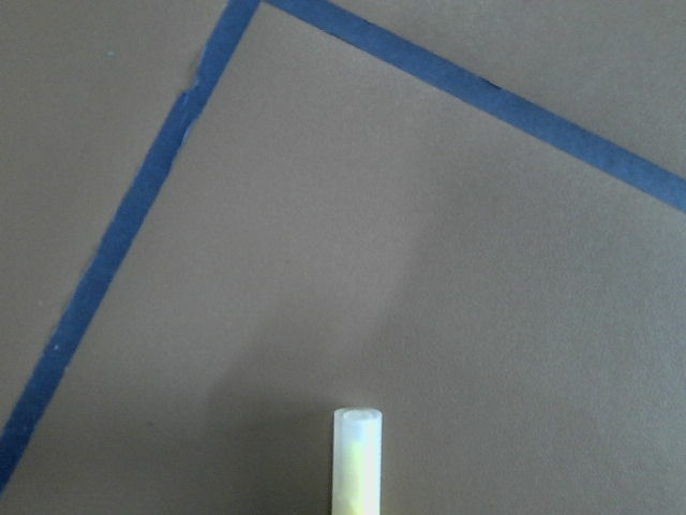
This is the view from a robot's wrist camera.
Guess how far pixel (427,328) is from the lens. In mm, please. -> 170mm, roughly.
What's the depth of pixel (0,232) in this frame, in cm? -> 17.1cm or so.
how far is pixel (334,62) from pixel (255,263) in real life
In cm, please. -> They're about 7.5cm apart.
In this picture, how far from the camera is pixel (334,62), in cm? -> Close to 17.3cm.
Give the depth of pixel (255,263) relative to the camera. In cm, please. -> Maybe 17.1cm.
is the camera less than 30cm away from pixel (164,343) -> Yep.
